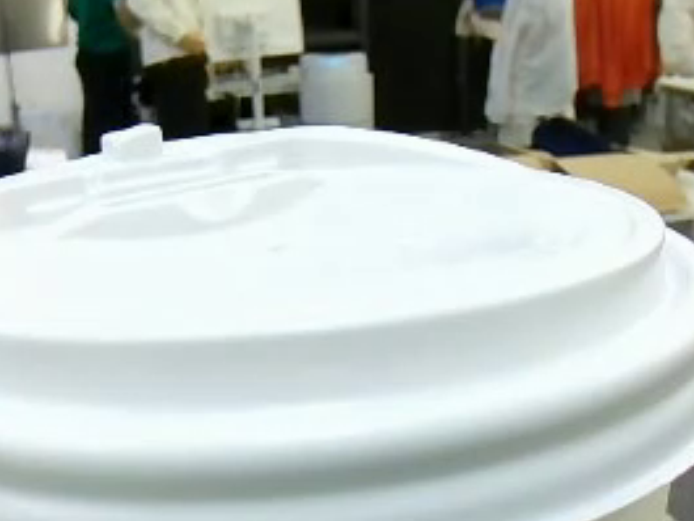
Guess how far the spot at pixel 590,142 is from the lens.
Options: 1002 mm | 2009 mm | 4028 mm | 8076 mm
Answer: 2009 mm
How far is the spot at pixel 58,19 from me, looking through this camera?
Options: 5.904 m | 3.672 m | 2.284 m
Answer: 5.904 m
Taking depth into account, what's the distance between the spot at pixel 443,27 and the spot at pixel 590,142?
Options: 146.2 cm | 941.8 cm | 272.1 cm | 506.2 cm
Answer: 506.2 cm
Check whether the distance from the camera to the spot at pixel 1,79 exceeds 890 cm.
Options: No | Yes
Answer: No
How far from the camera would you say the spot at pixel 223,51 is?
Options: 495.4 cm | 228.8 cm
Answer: 495.4 cm
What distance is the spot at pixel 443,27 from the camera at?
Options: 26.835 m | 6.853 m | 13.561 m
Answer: 6.853 m
